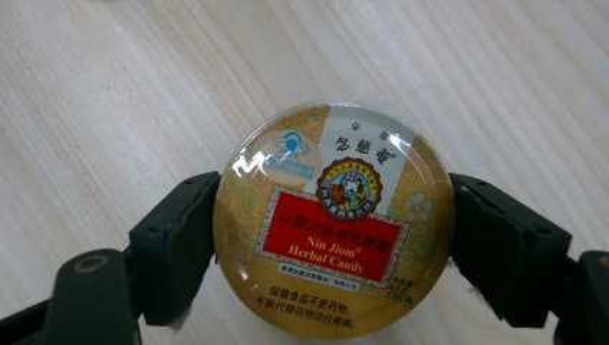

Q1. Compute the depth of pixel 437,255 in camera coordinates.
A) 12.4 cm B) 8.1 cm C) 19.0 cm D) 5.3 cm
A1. B) 8.1 cm

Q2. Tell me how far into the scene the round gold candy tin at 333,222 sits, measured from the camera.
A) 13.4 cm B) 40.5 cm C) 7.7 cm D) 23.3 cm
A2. C) 7.7 cm

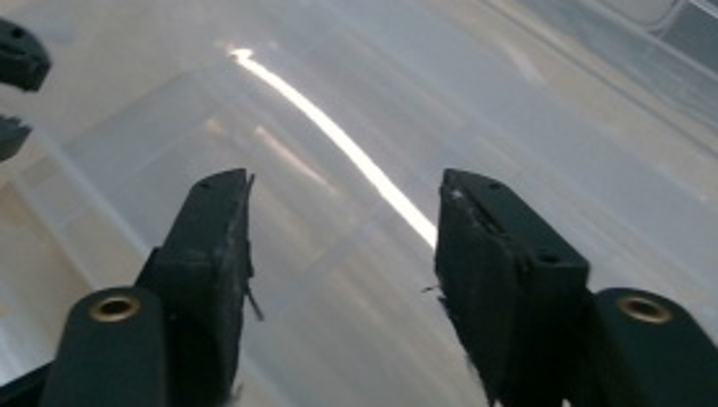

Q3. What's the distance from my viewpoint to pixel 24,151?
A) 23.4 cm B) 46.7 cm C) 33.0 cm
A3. C) 33.0 cm

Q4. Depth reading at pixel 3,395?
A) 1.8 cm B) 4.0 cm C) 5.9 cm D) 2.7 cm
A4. C) 5.9 cm

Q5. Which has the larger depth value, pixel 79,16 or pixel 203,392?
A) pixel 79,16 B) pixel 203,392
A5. A) pixel 79,16

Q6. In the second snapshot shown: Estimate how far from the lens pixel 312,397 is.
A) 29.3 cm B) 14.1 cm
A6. A) 29.3 cm

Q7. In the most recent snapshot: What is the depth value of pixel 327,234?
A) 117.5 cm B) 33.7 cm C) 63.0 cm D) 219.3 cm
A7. B) 33.7 cm

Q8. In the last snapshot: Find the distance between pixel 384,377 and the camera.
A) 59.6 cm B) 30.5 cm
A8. B) 30.5 cm

